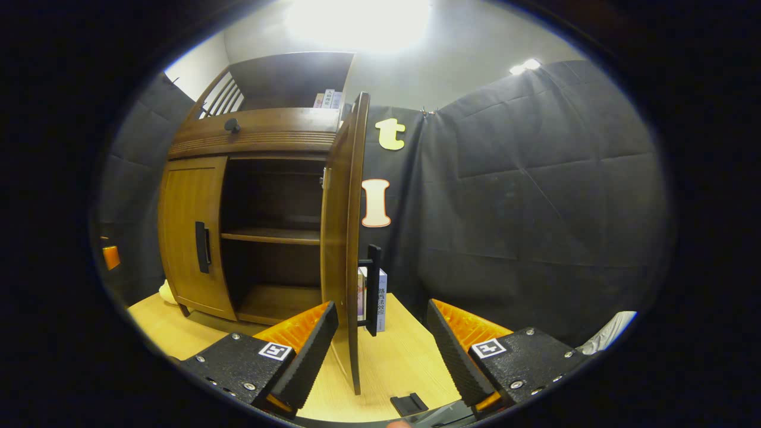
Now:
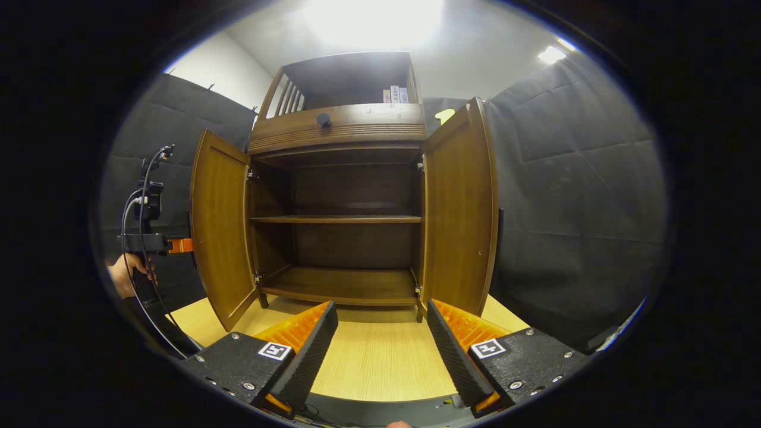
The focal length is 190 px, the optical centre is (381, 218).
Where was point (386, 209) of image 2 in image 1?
[299, 224]
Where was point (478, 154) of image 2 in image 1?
[346, 170]
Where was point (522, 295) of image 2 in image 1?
hidden
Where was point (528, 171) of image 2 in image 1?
[463, 188]
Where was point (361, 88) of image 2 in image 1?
[298, 91]
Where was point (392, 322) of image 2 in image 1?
hidden
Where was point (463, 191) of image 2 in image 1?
[336, 217]
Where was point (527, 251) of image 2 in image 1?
[456, 273]
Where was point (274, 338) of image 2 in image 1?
on the gripper
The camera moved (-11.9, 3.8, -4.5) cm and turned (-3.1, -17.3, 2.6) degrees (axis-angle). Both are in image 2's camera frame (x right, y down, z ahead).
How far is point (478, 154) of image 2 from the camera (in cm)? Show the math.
In image 1: (346, 170)
Lens distortion: too large to triangulate
Depth ≈ 23.1 cm
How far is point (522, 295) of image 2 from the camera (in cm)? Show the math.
In image 1: hidden, so can't triangulate
Depth ≈ 64.2 cm
